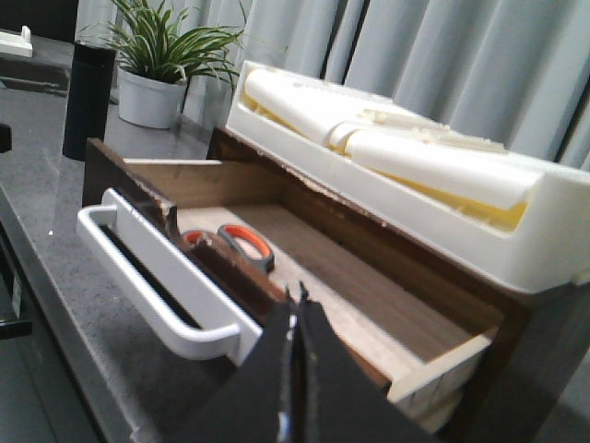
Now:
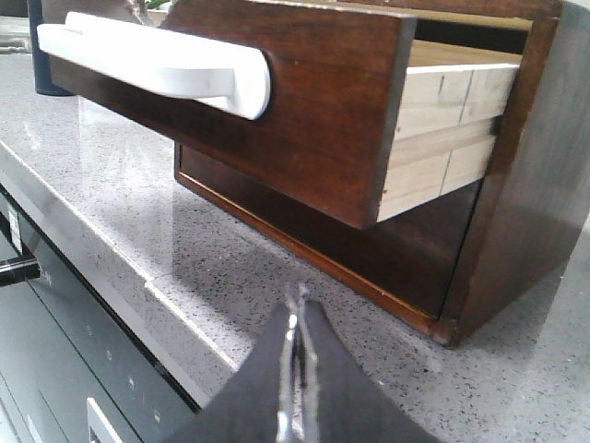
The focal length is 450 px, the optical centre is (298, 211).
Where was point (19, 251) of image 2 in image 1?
[17, 315]
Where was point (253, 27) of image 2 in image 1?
[263, 310]
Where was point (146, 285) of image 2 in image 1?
[131, 436]
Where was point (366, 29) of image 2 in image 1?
hidden
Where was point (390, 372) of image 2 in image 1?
out of view
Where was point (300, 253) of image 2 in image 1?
hidden
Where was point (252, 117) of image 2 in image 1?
hidden
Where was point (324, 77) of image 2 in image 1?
hidden
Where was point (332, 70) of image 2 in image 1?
hidden
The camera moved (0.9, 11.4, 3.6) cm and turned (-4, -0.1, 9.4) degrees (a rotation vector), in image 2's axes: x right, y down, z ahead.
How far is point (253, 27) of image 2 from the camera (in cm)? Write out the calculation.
Same point in image 1: (263, 310)
Lens distortion: small
Corrected for the turn = (263, 310) rotated by (4, 0.1, -9.4) degrees = (278, 282)
Disparity in y = 282 - 27 = 255 px
Pixels from centre = 282 - 211 = 71 px
Depth = (focal length · move down - pixels from centre · move ahead) / disparity = (450 · 11.4 - 71 · 3.6) / 255 = (5130 - 255.6) / 255 = 4874.4 / 255 = 19.1 cm
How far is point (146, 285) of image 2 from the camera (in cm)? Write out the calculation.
Same point in image 1: (131, 436)
Lens distortion: small
Corrected for the turn = (131, 436) rotated by (4, 0.1, -9.4) degrees = (173, 421)
Disparity in y = 421 - 285 = 136 px
Pixels from centre = 421 - 211 = 210 px
Depth = (focal length · move down - pixels from centre · move ahead) / disparity = (450 · 11.4 - 210 · 3.6) / 136 = (5130 - 756) / 136 = 4374 / 136 = 32.2 cm
